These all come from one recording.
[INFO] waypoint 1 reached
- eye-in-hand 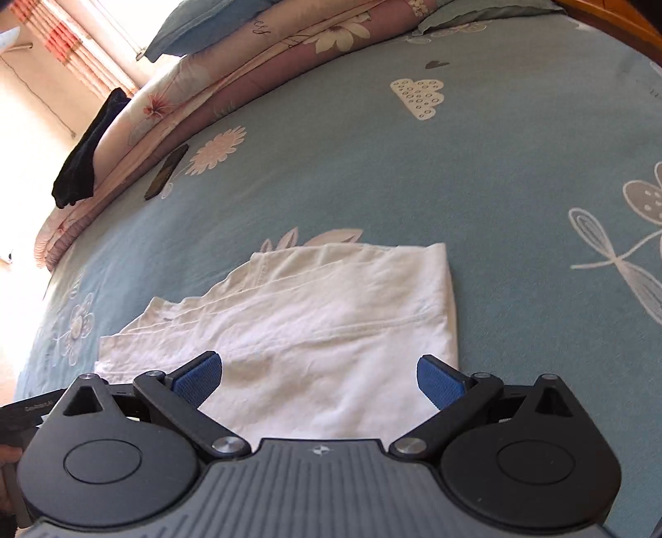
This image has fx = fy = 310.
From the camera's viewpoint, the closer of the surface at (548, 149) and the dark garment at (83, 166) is the surface at (548, 149).
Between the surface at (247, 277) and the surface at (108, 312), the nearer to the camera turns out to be the surface at (247, 277).
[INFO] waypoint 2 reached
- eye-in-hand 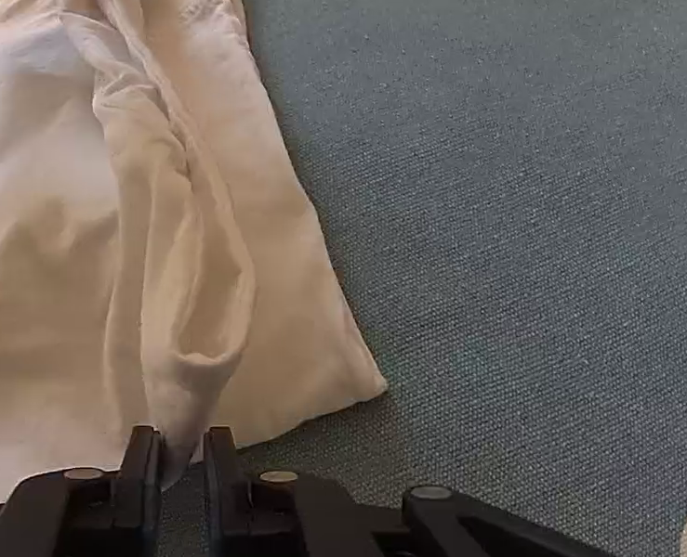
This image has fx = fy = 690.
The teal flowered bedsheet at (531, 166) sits 7.8 in from the camera.
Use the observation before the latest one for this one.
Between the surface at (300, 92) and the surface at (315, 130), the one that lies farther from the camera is the surface at (300, 92).
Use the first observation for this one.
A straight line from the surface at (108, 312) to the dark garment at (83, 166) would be 21.9 in long.
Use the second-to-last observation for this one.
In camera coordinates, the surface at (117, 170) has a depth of 28.7 in.
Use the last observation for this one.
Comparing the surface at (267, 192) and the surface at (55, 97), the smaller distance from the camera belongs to the surface at (267, 192).
